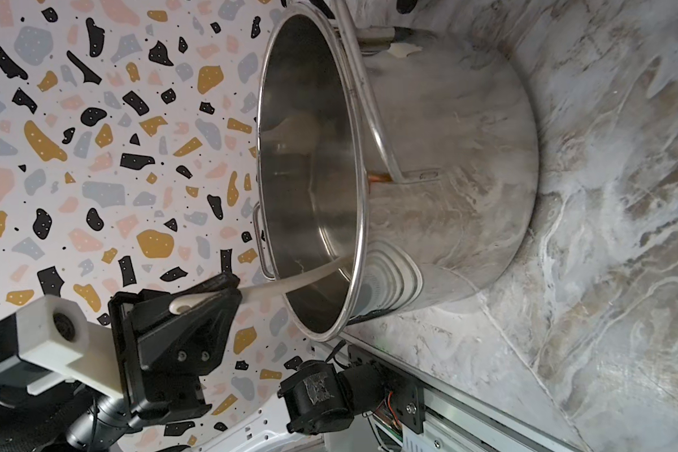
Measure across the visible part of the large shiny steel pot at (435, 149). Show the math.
Real size: about 29.2 cm
Edges: (258, 164), (537, 177)
Size in the image = sqrt((537 - 258)^2 + (177 - 164)^2) = 279 px
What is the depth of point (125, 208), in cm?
71.9
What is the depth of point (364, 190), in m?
0.232
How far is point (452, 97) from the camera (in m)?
0.267
